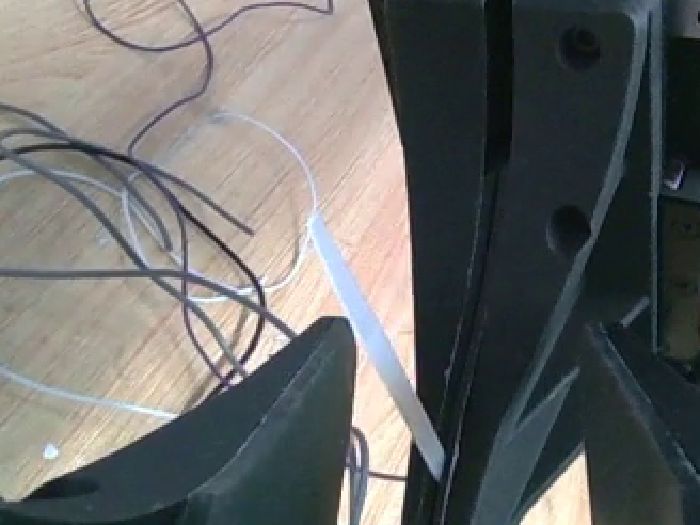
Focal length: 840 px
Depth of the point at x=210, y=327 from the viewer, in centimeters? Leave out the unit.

36.0

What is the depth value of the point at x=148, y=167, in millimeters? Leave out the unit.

390

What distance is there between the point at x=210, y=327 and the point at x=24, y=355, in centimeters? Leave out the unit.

7.3

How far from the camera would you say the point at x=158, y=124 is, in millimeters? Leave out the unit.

409

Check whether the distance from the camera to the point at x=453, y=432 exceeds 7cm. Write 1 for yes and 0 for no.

1

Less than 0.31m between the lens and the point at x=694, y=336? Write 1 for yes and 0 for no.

1

